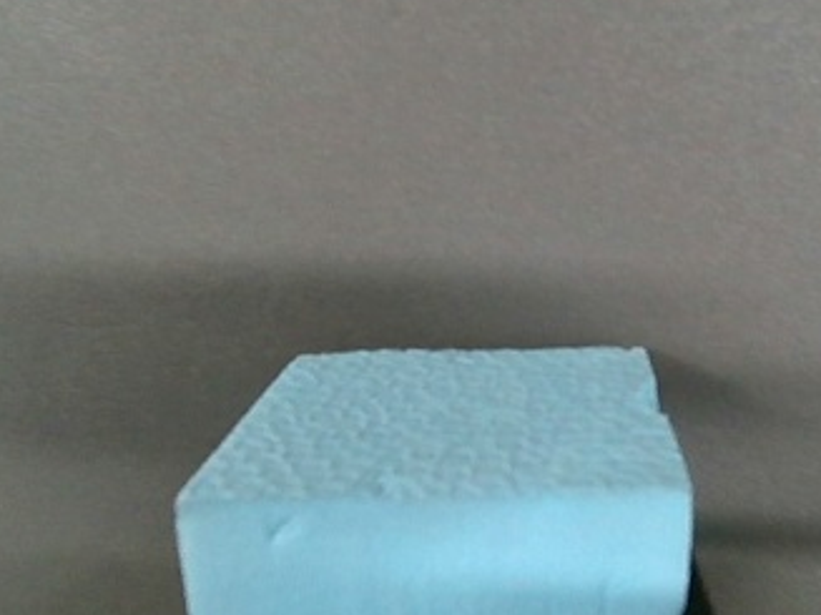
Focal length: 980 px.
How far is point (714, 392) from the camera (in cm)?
16.1
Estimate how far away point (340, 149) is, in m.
0.16
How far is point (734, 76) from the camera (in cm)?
15.4
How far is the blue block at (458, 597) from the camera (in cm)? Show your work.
Real size ~ 5.4 cm
Endpoints: (187, 597), (684, 597)
Size in pixels = 684 - 187 = 497 px
Distance from the camera = focal length * real size / size in pixels = 980 * 5.4 / 497 = 10.6 cm
